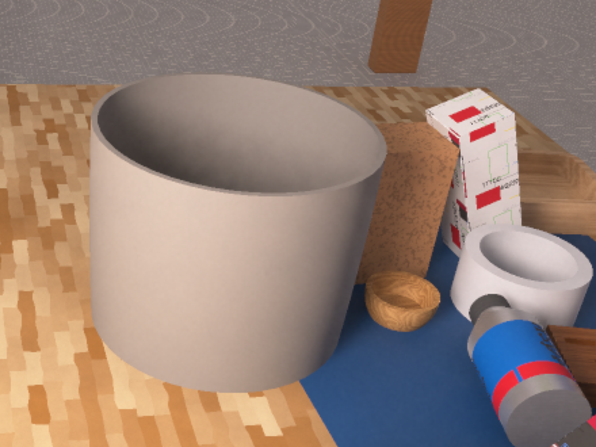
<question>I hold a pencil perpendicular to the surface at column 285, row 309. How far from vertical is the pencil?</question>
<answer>88 degrees.</answer>
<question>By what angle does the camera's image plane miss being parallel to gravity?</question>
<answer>29 degrees.</answer>
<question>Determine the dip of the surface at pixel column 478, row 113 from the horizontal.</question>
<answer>22 degrees.</answer>
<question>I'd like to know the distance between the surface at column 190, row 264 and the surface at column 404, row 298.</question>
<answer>237 millimeters.</answer>
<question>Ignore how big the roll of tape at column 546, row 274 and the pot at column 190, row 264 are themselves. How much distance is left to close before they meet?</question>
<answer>99 millimeters.</answer>
